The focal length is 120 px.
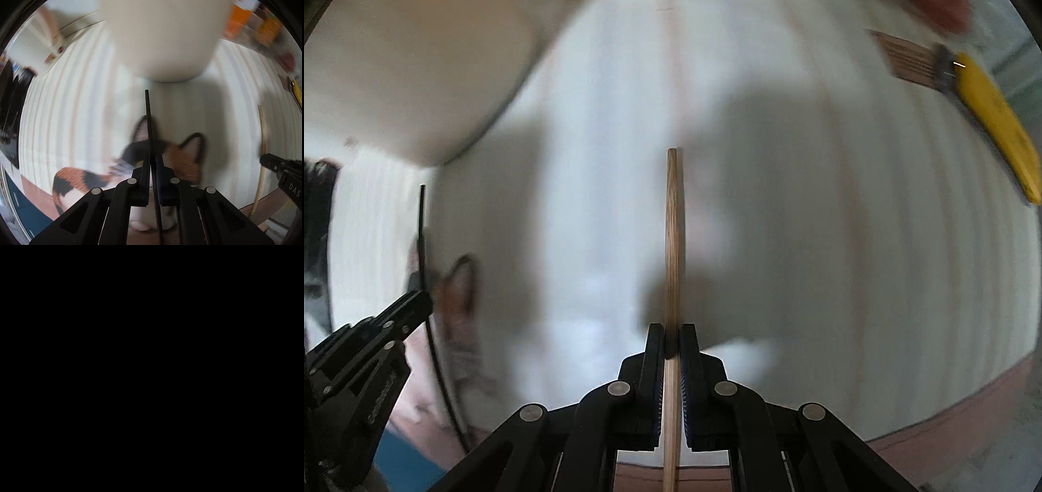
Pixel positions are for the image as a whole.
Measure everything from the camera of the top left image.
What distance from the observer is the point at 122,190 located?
0.063m

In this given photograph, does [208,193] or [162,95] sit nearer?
[208,193]

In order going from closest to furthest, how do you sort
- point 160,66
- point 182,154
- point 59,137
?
point 160,66 → point 182,154 → point 59,137

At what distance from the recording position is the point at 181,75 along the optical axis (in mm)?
142

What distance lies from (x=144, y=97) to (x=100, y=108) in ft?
0.231

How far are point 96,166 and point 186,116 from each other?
148 mm

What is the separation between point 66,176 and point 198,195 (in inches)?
8.16

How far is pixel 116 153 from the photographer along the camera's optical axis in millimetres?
150

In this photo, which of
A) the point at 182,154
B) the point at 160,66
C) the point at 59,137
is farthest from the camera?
the point at 59,137

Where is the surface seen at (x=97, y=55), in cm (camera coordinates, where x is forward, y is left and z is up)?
(18.7, 11.3, 15.1)

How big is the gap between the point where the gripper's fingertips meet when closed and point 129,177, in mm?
45

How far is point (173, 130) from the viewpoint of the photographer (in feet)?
0.490

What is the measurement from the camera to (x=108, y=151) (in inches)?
5.97

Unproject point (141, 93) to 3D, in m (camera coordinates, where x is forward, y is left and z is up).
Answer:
(0.162, 0.016, 0.051)

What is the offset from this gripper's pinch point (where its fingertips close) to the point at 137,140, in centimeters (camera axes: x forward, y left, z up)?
(2.0, 1.8, 1.8)

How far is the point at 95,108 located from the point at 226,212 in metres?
0.197

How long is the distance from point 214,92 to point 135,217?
0.736 ft

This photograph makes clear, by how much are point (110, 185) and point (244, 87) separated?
10.95 inches

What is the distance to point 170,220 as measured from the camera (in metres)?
0.126

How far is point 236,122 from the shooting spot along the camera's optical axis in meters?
0.143

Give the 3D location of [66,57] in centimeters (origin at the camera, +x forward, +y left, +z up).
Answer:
(20.1, 22.7, 18.6)

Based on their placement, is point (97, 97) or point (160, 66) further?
point (97, 97)

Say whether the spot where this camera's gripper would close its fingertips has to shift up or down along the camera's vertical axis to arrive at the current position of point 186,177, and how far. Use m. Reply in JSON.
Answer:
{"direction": "down", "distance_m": 0.030}

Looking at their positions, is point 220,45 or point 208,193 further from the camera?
point 220,45

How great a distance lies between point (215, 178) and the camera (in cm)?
13.3

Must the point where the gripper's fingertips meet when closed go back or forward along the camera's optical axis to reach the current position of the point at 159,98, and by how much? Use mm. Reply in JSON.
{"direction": "forward", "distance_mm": 28}

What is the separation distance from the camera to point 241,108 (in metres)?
0.145
